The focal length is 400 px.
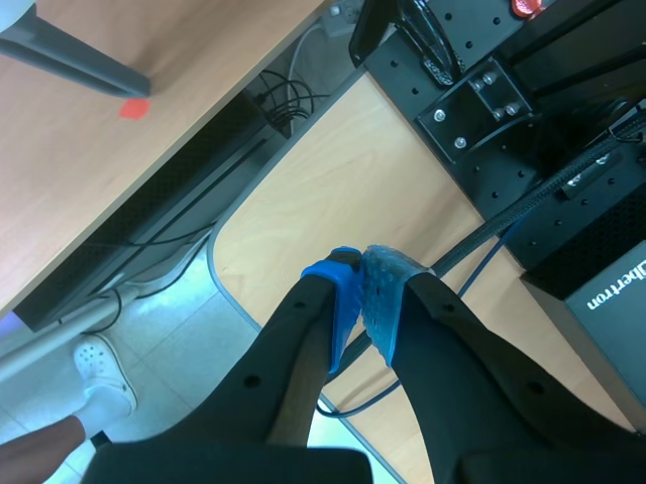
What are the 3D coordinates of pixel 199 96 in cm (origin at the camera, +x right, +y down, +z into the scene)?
(-12.1, -14.8, 37.8)

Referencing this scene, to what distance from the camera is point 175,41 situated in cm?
36.8

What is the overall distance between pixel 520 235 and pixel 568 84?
0.523 ft

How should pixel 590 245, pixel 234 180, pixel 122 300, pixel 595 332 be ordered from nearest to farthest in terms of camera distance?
pixel 595 332
pixel 590 245
pixel 234 180
pixel 122 300

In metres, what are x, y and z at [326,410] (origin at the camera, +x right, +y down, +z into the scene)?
(0.001, 0.175, 0.430)

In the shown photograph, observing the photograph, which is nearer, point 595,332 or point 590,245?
point 595,332

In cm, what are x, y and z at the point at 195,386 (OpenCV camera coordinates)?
(-40.8, 42.9, 124.0)

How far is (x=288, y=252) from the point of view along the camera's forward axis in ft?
1.280

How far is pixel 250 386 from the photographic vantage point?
6.8 centimetres

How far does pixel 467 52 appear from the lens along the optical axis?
0.354 metres

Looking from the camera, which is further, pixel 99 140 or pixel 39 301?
pixel 39 301

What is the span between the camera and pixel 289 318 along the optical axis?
0.285 ft

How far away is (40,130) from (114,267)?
0.290 meters

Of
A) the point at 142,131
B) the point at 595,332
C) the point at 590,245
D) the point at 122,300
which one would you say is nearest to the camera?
the point at 595,332

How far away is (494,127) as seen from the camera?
35.0cm

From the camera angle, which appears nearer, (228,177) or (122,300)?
(228,177)

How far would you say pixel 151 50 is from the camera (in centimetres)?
37.0

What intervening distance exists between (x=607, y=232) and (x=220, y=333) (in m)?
1.066

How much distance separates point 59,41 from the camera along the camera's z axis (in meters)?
0.238

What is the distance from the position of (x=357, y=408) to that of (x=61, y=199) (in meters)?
0.372

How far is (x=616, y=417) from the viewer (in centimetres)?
42.1

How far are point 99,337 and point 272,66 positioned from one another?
929 mm

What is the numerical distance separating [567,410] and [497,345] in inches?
0.68
